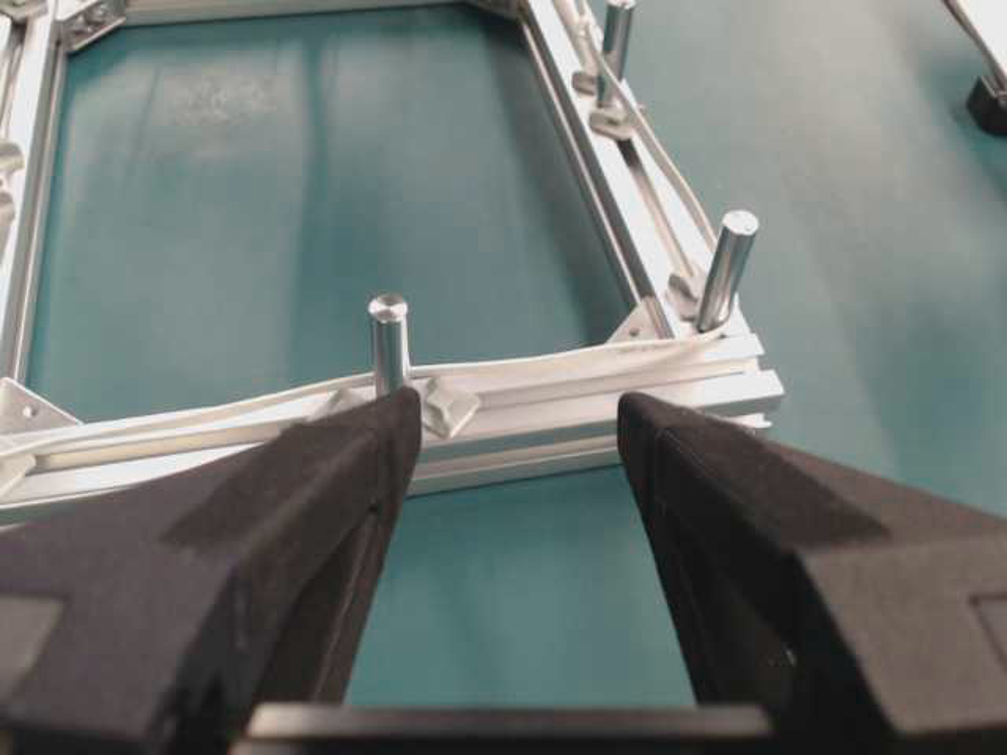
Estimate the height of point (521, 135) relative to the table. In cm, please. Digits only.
0.0
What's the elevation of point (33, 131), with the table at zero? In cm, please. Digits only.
2.3
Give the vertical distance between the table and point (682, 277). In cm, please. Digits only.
3.4
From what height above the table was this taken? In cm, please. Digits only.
29.9
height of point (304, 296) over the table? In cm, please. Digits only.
0.0
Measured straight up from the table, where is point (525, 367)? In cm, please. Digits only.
2.9
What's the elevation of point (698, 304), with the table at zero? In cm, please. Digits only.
3.3
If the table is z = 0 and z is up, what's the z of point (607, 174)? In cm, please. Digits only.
2.4
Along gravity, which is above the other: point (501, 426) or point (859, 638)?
point (859, 638)
